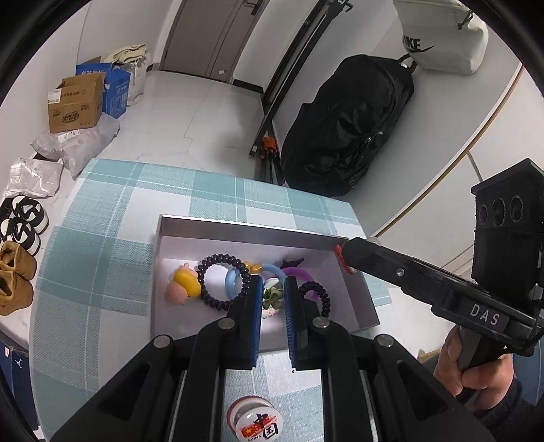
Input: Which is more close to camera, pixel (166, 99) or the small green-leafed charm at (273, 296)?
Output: The small green-leafed charm at (273, 296)
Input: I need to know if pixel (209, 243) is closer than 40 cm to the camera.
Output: Yes
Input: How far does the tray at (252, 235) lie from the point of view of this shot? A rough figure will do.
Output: 18 cm
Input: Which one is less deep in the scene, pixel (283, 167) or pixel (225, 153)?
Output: Pixel (283, 167)
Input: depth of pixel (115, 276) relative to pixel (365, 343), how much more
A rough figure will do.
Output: 8 cm
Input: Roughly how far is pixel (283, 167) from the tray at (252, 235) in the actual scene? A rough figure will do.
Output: 48 cm
